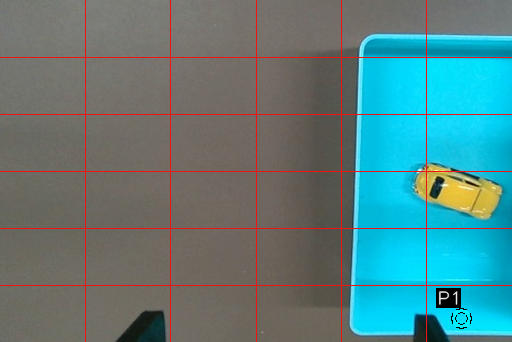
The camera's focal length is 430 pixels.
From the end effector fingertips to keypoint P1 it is 377 mm.
